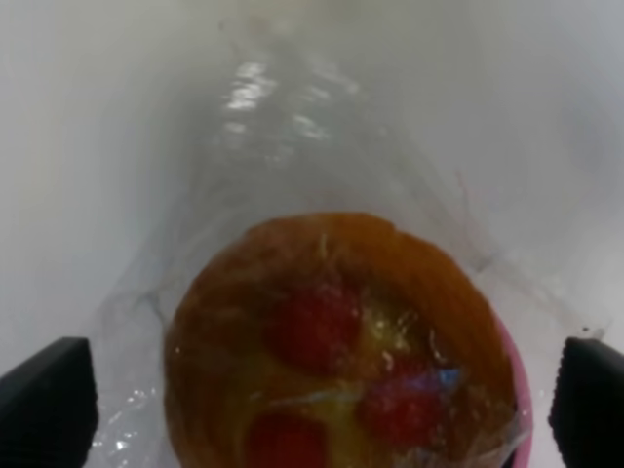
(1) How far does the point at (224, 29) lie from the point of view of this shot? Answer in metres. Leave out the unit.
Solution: 0.208
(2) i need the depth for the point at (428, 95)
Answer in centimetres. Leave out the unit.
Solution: 21.3
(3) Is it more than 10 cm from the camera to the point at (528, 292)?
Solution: Yes
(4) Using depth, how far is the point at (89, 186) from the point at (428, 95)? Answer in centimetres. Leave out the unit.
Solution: 12.4
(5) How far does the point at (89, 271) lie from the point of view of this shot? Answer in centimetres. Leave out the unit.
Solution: 20.4
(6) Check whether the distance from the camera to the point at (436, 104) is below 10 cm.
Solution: No
